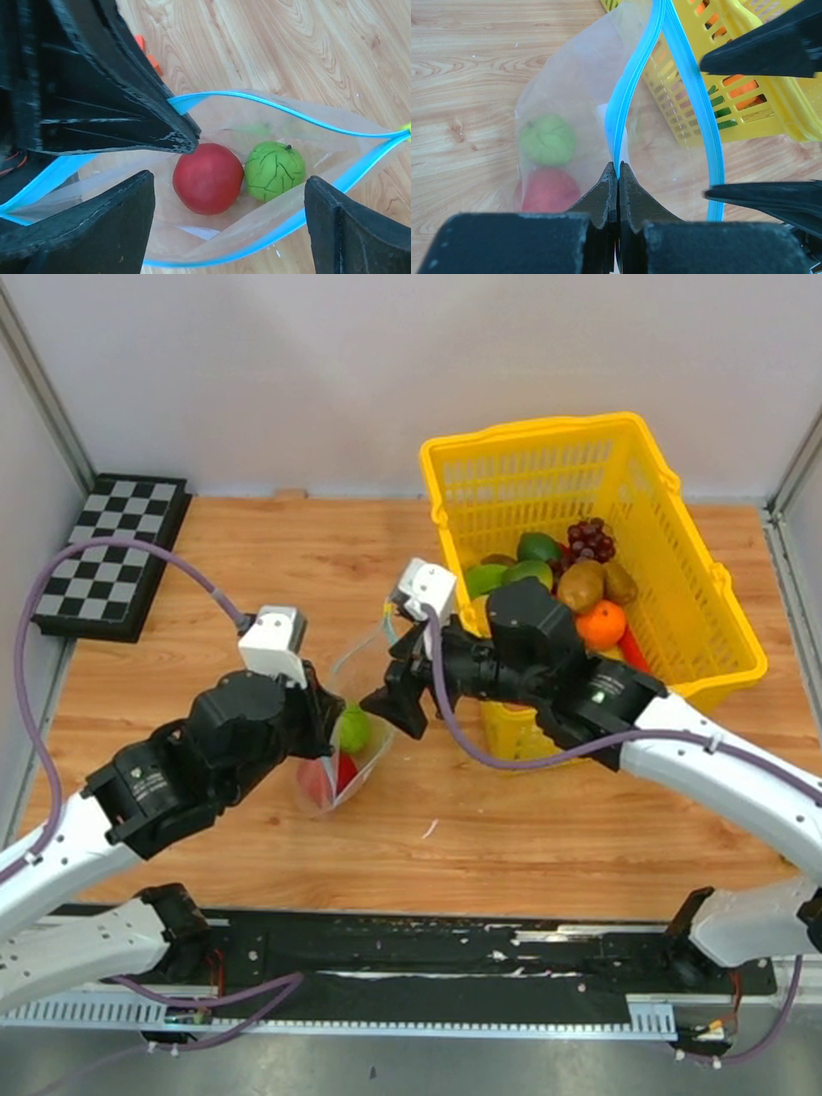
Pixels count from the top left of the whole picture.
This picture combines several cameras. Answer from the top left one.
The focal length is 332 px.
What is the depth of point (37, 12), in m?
0.11
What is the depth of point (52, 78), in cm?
13.6
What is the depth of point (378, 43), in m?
0.50
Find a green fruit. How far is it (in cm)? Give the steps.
Position in the image: (273, 171)
Edges: (245, 182), (299, 152)
Span in the image = √((299 − 245)² + (182 − 152)²) = 62 px
True span ≈ 6.8 cm
Depth = focal length × true span ÷ span in the image = 332 × 6.8 ÷ 62 = 36.4 cm
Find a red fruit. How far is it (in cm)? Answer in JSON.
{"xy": [208, 178], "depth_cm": 34.7}
